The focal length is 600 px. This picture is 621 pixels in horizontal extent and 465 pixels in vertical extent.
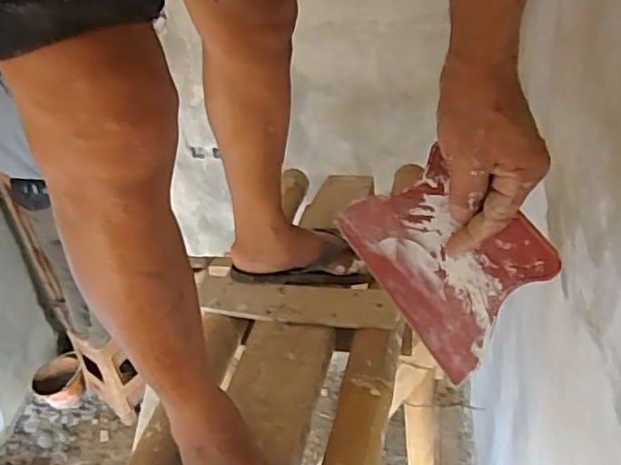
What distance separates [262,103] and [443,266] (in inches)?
14.95

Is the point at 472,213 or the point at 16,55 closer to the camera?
the point at 16,55

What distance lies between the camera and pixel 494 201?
1.389ft

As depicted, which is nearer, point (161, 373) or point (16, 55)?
point (16, 55)

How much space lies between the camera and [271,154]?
82.6 cm

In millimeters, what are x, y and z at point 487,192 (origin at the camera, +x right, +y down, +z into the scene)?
(128, -29, 429)

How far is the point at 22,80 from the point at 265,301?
0.601 m

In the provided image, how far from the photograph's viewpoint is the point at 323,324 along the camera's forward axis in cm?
88.8

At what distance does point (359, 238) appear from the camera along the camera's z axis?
1.688 ft

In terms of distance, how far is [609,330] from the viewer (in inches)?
31.41

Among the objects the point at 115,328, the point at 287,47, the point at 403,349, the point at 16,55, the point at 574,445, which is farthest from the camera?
the point at 574,445

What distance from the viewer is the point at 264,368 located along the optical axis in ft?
2.715

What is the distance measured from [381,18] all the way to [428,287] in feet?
6.582

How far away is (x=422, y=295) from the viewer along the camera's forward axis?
48.4 centimetres

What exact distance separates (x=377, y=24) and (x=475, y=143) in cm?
203.5

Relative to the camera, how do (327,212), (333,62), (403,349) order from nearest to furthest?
(403,349), (327,212), (333,62)

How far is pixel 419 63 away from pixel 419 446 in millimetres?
1806

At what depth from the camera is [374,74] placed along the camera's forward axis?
2.360 m

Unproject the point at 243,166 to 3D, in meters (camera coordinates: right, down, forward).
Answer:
(-0.092, -0.090, 0.817)

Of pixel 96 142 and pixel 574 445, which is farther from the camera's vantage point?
pixel 574 445

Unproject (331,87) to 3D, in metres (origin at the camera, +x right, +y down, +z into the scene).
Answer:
(0.085, -0.580, 2.385)

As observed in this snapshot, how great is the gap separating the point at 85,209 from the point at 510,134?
0.306 m

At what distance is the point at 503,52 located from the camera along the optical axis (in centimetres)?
38.5
